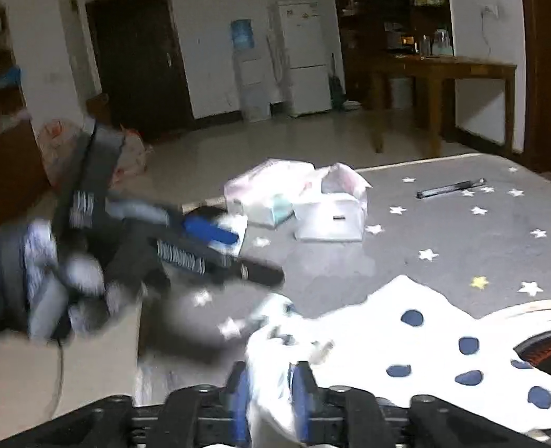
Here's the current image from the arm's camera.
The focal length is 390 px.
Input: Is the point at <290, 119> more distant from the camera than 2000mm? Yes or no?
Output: Yes.
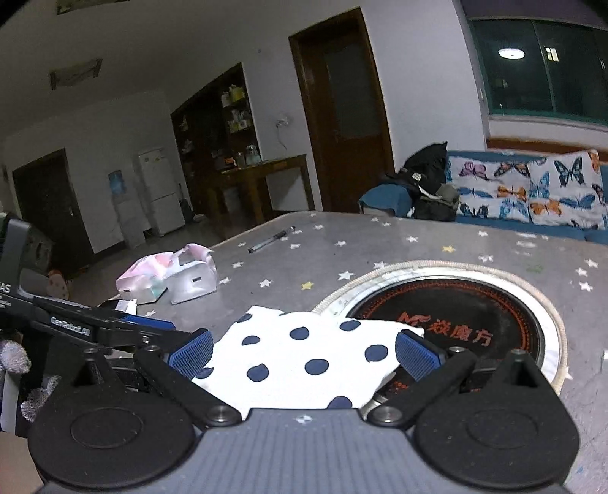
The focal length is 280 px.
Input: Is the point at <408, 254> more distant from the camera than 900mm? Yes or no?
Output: No.
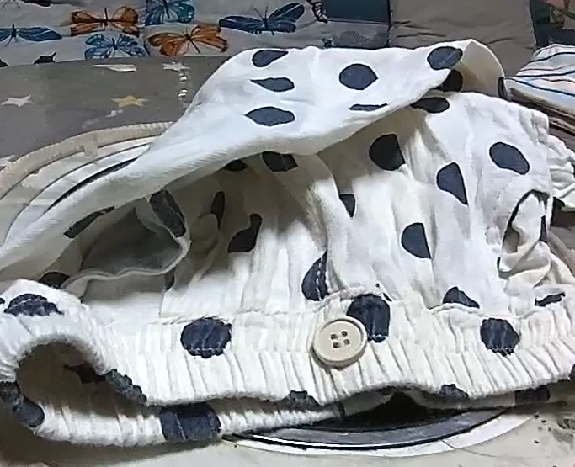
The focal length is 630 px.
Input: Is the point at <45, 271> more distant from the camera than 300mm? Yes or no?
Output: No.
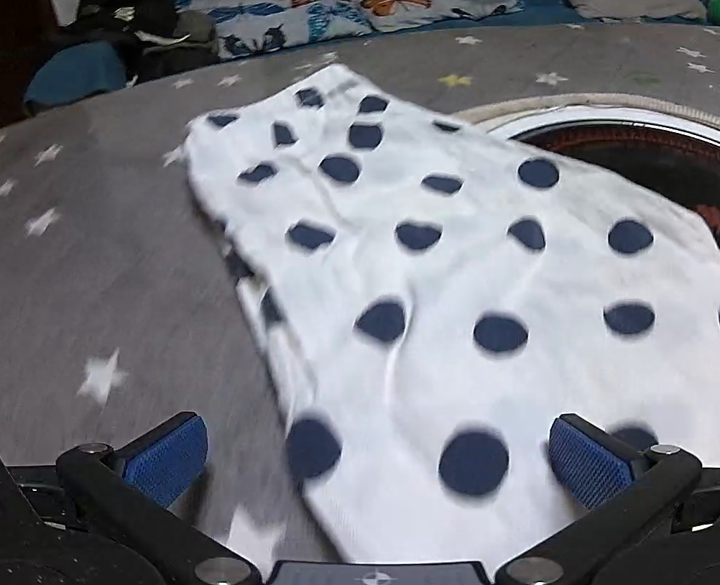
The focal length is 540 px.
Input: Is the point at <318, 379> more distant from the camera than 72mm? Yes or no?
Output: Yes.
